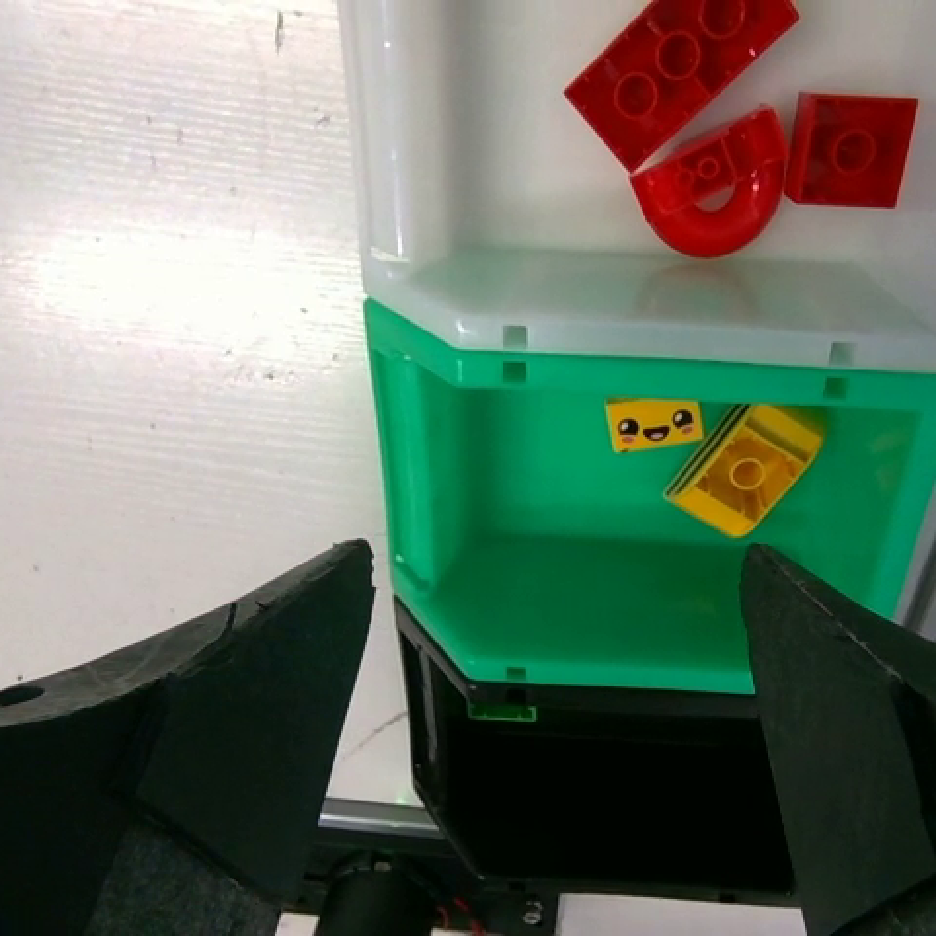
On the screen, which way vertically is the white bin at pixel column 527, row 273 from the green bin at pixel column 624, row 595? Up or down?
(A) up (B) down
(A)
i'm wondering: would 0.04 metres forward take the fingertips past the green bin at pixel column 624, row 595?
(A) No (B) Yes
(A)
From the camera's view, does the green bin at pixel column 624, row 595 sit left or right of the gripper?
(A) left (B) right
(B)
